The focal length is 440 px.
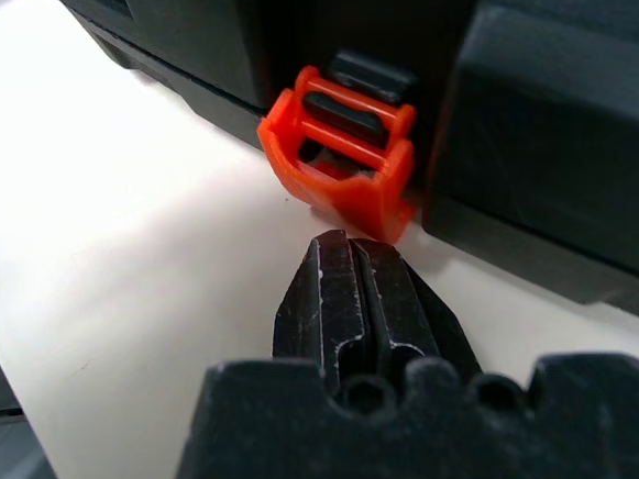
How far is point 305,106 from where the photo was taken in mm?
80

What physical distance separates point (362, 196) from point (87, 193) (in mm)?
91

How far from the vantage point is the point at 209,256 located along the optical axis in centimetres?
11.3

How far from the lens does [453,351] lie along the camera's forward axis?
0.067 meters

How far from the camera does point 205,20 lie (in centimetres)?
7.5

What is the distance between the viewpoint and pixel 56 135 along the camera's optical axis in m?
0.140

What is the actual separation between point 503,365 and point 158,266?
8.5 centimetres

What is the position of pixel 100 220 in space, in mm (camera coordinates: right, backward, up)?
(-62, -123, 6)

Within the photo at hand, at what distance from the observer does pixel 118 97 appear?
0.470ft

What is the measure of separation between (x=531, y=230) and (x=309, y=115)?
1.72 inches

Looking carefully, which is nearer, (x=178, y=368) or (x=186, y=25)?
(x=186, y=25)

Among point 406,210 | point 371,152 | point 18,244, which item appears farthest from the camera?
point 18,244

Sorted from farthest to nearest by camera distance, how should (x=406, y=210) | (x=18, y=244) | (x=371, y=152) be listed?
(x=18, y=244), (x=406, y=210), (x=371, y=152)

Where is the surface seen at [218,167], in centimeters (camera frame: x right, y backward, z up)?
(-2.9, -12.5, 2.1)

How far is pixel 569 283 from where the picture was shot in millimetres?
84

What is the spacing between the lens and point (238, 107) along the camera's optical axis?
0.331 feet

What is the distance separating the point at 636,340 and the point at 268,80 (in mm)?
89

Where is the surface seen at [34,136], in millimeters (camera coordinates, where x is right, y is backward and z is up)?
(-92, -141, 33)

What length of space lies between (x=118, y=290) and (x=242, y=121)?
0.054 metres

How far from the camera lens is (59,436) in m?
0.099

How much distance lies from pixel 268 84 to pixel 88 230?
0.073 metres

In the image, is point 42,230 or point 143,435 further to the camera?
point 42,230

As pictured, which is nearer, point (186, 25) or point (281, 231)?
point (186, 25)
